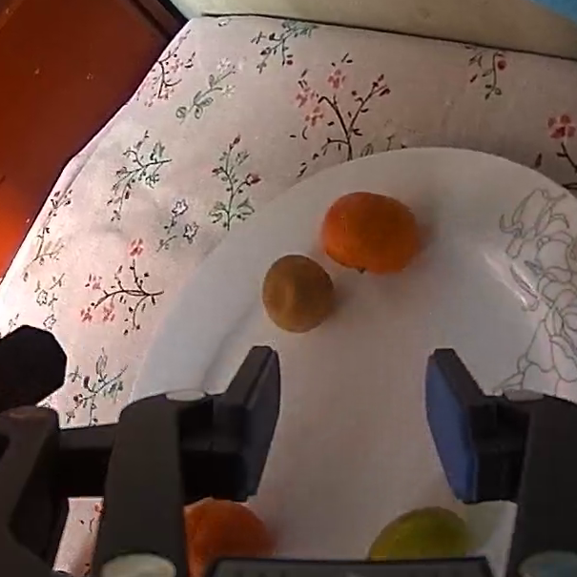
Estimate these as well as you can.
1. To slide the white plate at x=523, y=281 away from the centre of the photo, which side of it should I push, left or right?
Left.
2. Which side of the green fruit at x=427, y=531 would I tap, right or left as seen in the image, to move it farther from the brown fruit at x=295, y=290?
Left.
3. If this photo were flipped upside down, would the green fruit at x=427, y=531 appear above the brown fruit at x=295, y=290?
Yes.
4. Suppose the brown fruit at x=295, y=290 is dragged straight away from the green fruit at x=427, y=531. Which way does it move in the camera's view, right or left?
Left.
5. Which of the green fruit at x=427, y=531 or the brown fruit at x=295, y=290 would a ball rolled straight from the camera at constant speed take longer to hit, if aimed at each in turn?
The brown fruit.
